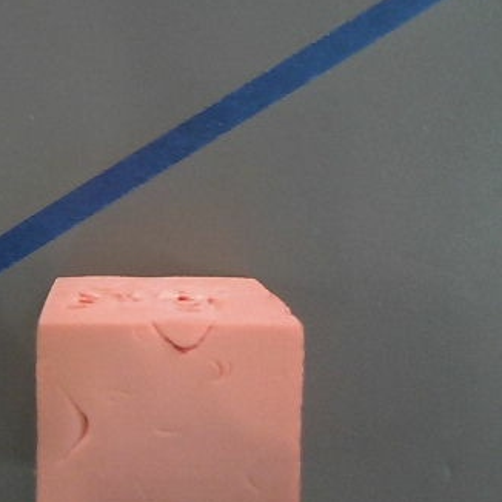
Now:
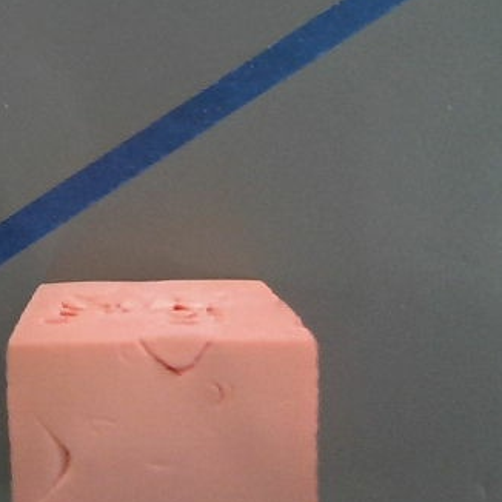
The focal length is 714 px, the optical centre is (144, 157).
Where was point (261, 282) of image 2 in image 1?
[254, 280]
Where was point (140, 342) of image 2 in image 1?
[152, 324]
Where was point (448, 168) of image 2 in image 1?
[423, 183]
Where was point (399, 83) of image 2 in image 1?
[381, 106]
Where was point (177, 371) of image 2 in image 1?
[183, 350]
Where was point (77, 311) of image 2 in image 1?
[94, 300]
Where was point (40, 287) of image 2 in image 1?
[57, 280]
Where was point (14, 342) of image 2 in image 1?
[43, 322]
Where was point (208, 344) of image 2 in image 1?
[211, 327]
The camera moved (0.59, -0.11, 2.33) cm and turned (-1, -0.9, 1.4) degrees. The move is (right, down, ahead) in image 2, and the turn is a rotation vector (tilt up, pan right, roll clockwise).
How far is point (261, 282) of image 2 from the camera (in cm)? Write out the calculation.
Same point in image 1: (254, 280)
Lens distortion: small
Corrected for the turn = (254, 280) rotated by (1, 0.9, -1.4) degrees = (268, 265)
Shift in y = 265 - 282 = -17 px
Pixels from centre = 265 - 157 = 108 px
Depth = (focal length * move down - pixels from centre * move ahead) / shift = (714 * (-0.11) - 108 * 2.33) / (-17) = (-78.54 - 251.64) / (-17) = -330.18 / (-17) = 19.4 cm
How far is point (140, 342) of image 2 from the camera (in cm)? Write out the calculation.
Same point in image 1: (152, 324)
Lens distortion: small
Corrected for the turn = (152, 324) rotated by (1, 0.9, -1.4) degrees = (167, 311)
Shift in y = 311 - 342 = -31 px
Pixels from centre = 311 - 157 = 154 px
Depth = (focal length * move down - pixels from centre * move ahead) / shift = (714 * (-0.11) - 154 * 2.33) / (-31) = (-78.54 - 358.82) / (-31) = -437.36 / (-31) = 14.1 cm
